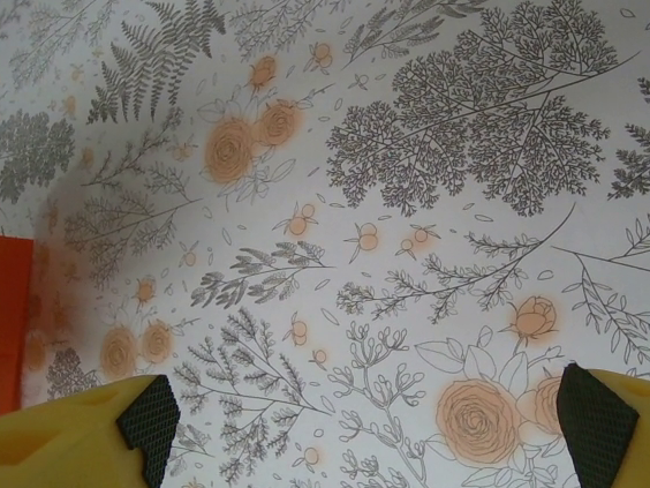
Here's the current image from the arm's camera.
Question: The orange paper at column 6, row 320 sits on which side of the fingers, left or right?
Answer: left

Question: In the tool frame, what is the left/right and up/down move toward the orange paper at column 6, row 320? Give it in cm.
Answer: left: 29.7, then down: 15.9

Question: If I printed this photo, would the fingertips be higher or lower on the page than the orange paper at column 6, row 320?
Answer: lower

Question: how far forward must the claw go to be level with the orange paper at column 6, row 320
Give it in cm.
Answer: 23.3

